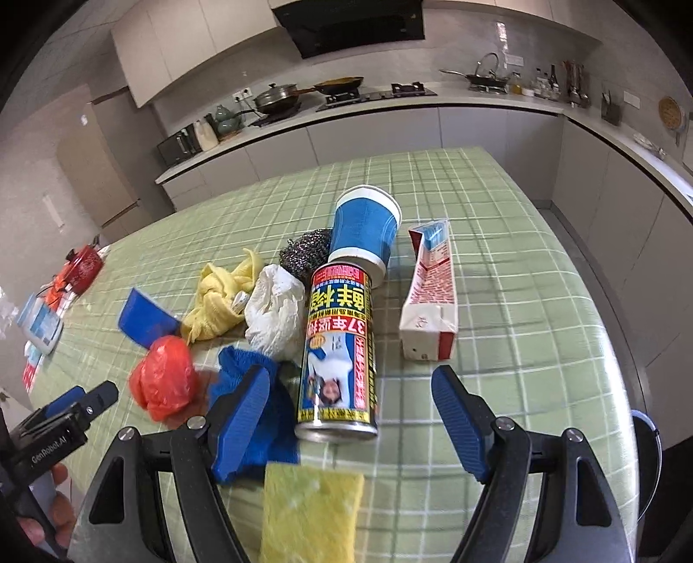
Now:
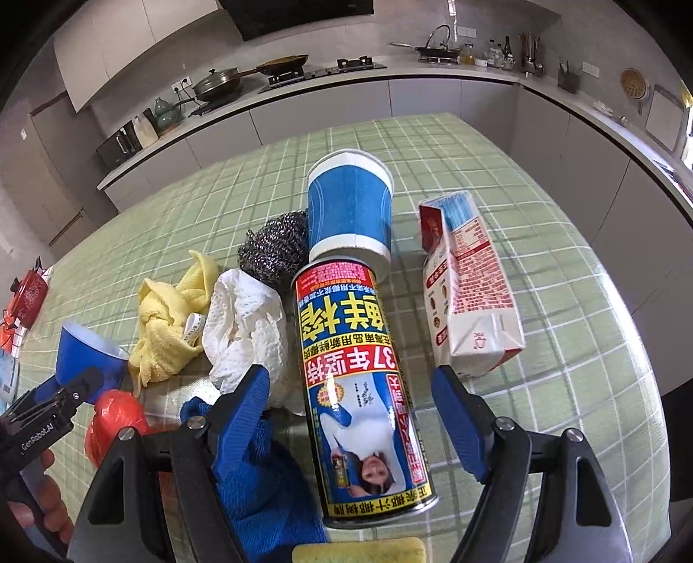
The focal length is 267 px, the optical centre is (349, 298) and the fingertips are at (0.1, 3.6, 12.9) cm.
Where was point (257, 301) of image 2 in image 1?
[287, 286]
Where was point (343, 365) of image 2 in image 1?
[329, 325]
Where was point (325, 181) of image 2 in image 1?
[345, 208]
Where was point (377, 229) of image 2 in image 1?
[376, 246]
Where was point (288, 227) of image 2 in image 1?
[317, 239]
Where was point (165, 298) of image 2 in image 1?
[222, 278]
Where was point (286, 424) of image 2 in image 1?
[292, 375]
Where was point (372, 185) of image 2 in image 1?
[378, 213]
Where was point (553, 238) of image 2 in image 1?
[537, 263]
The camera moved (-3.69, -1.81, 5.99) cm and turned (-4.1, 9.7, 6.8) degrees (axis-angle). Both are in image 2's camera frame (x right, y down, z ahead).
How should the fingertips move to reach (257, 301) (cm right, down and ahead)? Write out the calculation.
Same point in image 1: (287, 286)
Lens distortion: small
Without the rotation = (287, 286) rotated by (4.1, -9.7, -6.8) degrees = (234, 276)
Disparity in y = 276 - 301 = -25 px
Pixels from centre = 276 - 298 = -22 px
Depth = (focal length * move down - pixels from centre * move ahead) / disparity = (267 * (-1.81) - (-22) * 5.99) / (-25) = (-483.27 - (-131.78)) / (-25) = -351.49 / (-25) = 14.1 cm
Right of the camera: about -5.1 cm
Down from the camera: about 0.2 cm
Offset = (right, down, depth) - fingertips = (-5.1, 0.2, 14.1) - (0.1, 3.6, 12.9) = (-5.2, -3.4, 1.2) cm
Would closing now pinch that exact spot? no
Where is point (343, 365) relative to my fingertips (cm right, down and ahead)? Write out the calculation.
Same point in image 1: (329, 325)
Lens distortion: small
Without the rotation = (329, 325) rotated by (4.1, -9.7, -6.8) degrees = (285, 311)
Disparity in x = 285 - 343 = -58 px
Pixels from centre = 285 - 349 = -64 px
Depth = (focal length * move right - pixels from centre * move ahead) / disparity = (267 * (-3.69) - (-64) * 5.99) / (-58) = (-985.23 - (-383.36)) / (-58) = -601.87 / (-58) = 10.4 cm
Right of the camera = (x - centre x) * depth / focal length = (343 - 349) * 10.4 / 267 = -0.2 cm
Down from the camera = (y - centre y) * depth / focal length = (365 - 298) * 10.4 / 267 = 2.6 cm
Offset = (right, down, depth) - fingertips = (-0.2, 2.6, 10.4) - (0.1, 3.6, 12.9) = (-0.3, -1.0, -2.5) cm
Would closing now pinch that exact spot? maybe
